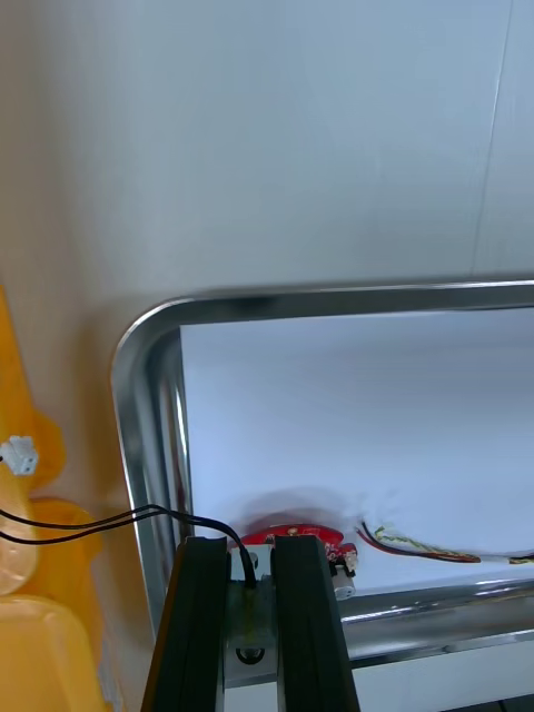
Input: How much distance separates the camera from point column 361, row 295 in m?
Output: 0.192
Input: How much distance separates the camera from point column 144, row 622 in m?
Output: 0.282
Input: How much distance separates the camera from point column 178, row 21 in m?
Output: 0.170
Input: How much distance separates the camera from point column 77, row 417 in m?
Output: 0.224
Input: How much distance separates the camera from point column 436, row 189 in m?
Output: 0.208
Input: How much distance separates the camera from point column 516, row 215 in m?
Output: 0.218
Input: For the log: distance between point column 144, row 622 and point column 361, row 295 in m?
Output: 0.252
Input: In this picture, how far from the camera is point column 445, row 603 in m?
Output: 0.304
